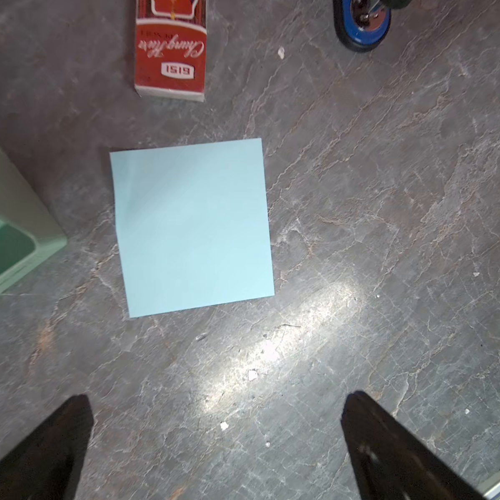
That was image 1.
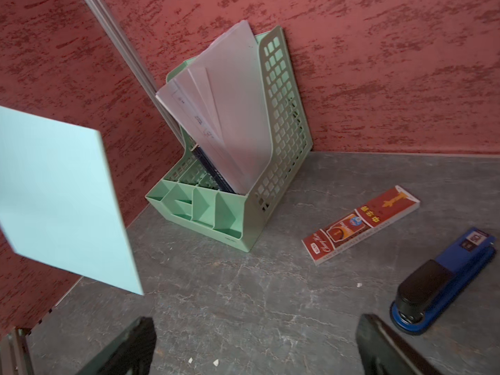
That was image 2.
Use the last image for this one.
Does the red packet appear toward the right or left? Right
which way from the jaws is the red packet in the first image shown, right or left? Left
